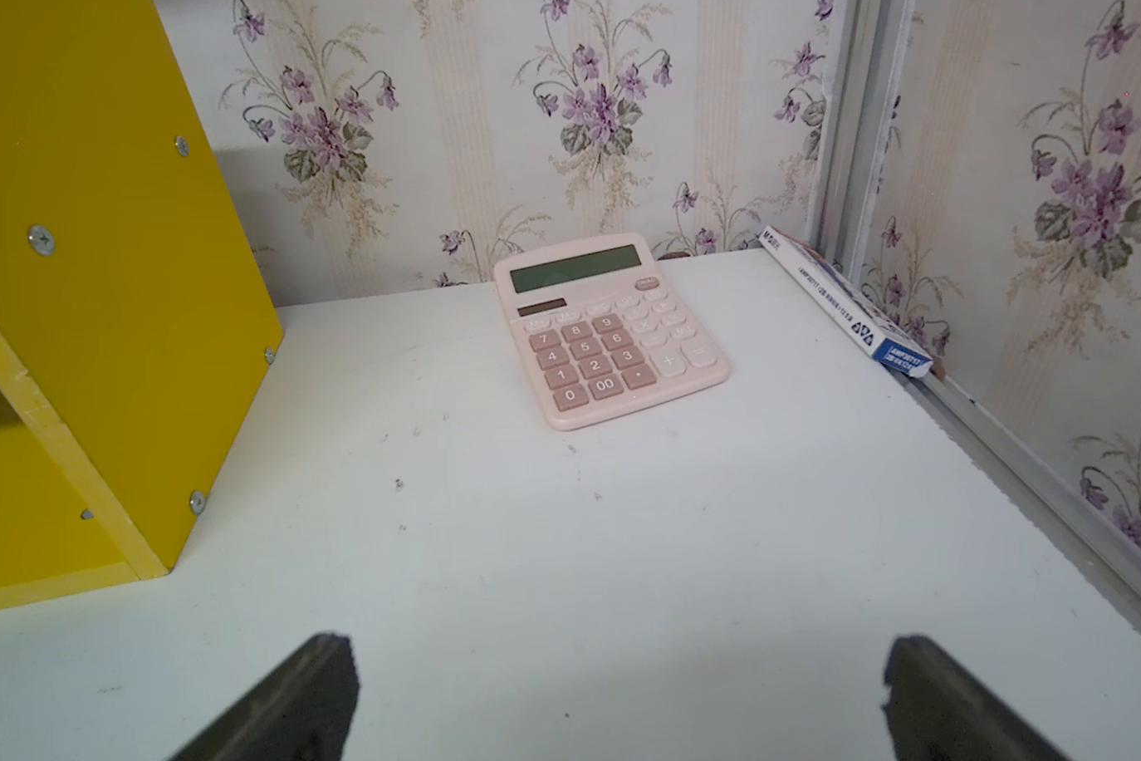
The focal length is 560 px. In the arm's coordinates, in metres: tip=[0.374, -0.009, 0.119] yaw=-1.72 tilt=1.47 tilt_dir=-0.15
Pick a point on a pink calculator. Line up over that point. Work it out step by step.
Pink calculator: pixel (606, 328)
Going straight down, the gripper lands: below the picture
Offset right in the picture ≈ -0.006 m
Offset up in the picture ≈ 0.261 m
Picture right, in the arm's axes = (cos(yaw), sin(yaw)) = (cos(-1.72), sin(-1.72)) = (-0.149, -0.989)
Picture up, in the arm's axes = (-sin(yaw), cos(yaw)) = (0.989, -0.149)
Move = offset right × picture right + offset up × picture up = -0.006 × (-0.149, -0.989) + 0.261 × (0.989, -0.149) = (0.259, -0.033) m
Target = tip + move = (0.374, -0.009) + (0.259, -0.033) = (0.633, -0.042) m
Length of the move = √(0.259² + (-0.033)²) = 0.261 m
Already lined up (within 0.02 m)? 0.261 ≥ 0.02, so no
